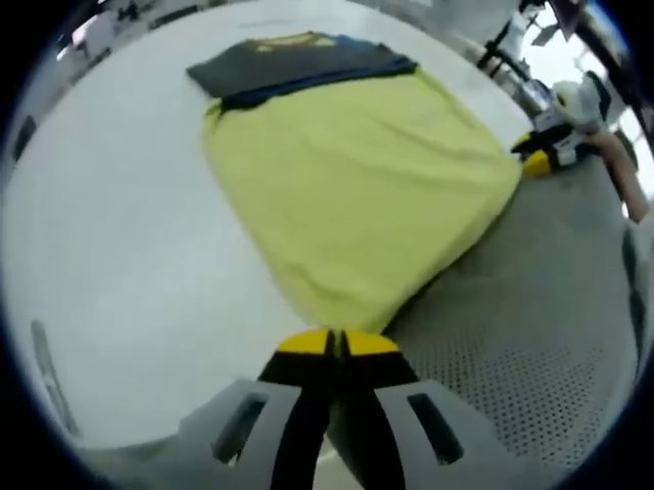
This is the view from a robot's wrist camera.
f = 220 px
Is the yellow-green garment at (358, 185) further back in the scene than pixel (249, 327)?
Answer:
Yes.
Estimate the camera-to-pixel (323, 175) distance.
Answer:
15.6 cm.
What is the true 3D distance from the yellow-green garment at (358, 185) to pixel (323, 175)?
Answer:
2.7 cm.
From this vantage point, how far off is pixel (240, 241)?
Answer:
13.1 cm.
